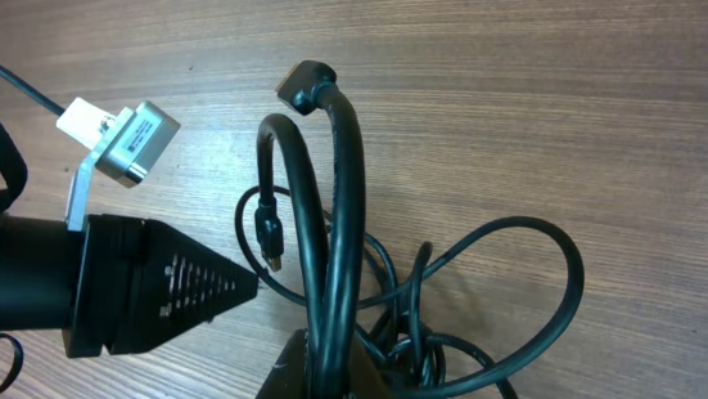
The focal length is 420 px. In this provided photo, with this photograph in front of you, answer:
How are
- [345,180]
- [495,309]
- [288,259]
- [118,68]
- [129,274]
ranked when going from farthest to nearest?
[118,68]
[288,259]
[495,309]
[129,274]
[345,180]

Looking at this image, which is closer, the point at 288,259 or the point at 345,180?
the point at 345,180

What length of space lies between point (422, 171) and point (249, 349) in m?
0.224

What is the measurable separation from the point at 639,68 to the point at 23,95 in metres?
0.694

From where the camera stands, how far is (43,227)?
0.196m

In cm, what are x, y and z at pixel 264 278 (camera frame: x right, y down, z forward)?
(-8.2, 7.2, 37.6)

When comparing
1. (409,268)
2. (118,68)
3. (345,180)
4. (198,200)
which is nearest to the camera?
(345,180)

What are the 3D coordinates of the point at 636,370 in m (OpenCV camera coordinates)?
(0.195, 0.118, 0.299)

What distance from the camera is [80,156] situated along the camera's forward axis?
480 mm

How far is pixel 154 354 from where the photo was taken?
403 mm

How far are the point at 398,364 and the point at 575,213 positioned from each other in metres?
0.176

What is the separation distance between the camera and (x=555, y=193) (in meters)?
0.333

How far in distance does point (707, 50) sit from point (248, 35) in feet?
1.312

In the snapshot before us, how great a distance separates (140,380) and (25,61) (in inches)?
18.32

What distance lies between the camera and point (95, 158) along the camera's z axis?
207 millimetres

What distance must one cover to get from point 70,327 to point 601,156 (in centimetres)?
36.6

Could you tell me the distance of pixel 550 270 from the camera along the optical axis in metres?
0.325

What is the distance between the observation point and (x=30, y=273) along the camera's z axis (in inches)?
7.17

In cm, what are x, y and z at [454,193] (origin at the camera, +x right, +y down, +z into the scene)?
(8.3, -0.5, 35.4)

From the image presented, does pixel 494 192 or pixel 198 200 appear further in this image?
pixel 198 200

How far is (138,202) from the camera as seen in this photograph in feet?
1.453

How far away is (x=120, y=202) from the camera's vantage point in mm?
450
